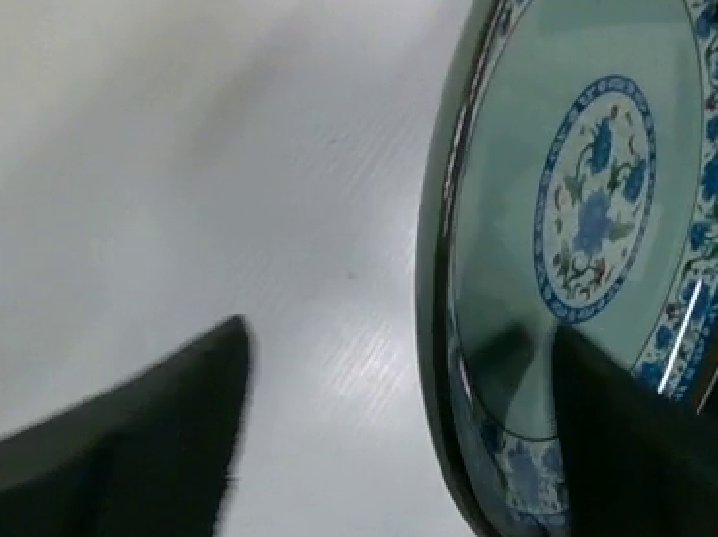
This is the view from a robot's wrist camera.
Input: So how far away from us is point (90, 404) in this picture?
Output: 4 inches
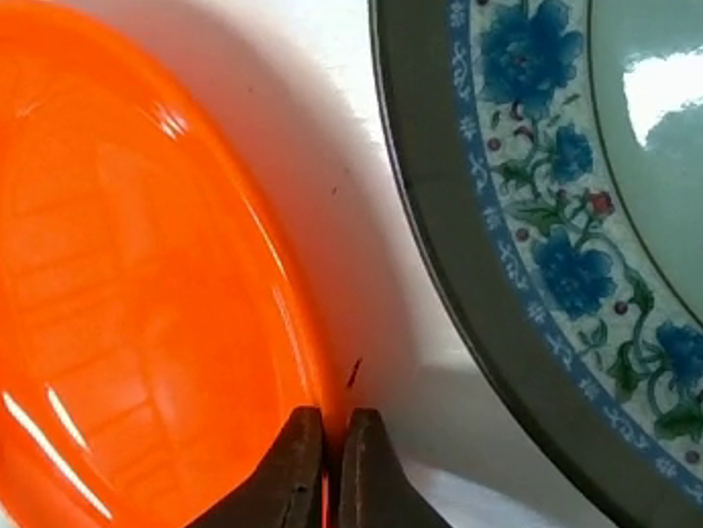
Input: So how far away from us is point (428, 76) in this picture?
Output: 4 inches
